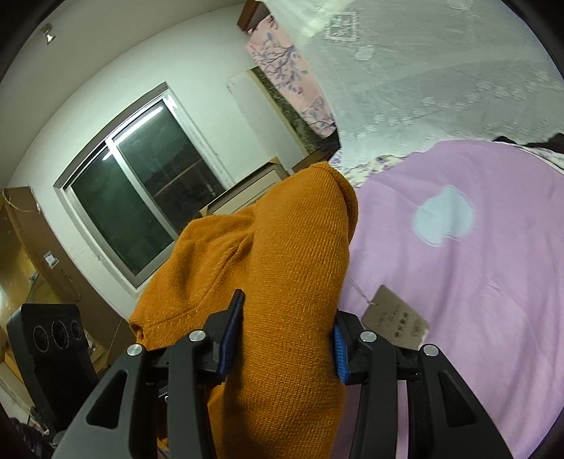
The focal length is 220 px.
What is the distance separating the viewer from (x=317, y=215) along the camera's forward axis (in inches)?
4.59

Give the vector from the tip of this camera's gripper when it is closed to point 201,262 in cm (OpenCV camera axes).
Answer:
(-6.5, -1.9, 3.2)

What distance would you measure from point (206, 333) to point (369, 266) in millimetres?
345

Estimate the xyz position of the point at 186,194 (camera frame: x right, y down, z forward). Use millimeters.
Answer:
(-742, -351, 1516)

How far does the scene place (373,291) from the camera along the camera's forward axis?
32.5 cm

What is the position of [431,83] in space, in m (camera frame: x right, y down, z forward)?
(0.459, -0.486, 0.424)

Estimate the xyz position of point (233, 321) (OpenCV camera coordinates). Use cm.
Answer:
(-2.2, 3.6, 9.0)

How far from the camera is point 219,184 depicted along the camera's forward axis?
1.589 meters

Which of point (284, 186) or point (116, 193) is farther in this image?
point (116, 193)

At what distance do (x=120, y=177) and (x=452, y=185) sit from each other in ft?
6.164

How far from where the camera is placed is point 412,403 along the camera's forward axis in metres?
0.052

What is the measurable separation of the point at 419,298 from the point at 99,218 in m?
1.959

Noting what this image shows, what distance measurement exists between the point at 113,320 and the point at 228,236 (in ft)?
5.964

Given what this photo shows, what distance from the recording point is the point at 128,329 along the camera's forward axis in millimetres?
1354

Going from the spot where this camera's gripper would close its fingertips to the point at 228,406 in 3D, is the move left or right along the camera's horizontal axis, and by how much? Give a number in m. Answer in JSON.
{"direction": "left", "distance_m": 0.024}

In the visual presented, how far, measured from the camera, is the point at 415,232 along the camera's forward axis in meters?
0.358

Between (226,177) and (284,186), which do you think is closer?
(284,186)

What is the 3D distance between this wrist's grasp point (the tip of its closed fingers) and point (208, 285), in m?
0.055

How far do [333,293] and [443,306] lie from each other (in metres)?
0.233

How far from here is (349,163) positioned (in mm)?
827

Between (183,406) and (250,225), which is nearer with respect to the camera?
(183,406)

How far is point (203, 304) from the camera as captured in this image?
132mm

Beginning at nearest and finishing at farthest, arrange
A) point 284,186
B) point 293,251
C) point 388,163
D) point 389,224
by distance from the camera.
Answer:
point 293,251 < point 284,186 < point 389,224 < point 388,163

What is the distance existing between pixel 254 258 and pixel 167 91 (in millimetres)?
1705

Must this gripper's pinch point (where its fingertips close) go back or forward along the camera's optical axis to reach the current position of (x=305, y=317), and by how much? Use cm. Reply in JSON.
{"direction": "back", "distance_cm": 4.2}

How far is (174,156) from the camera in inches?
54.84

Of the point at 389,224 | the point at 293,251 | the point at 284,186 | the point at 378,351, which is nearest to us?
the point at 378,351
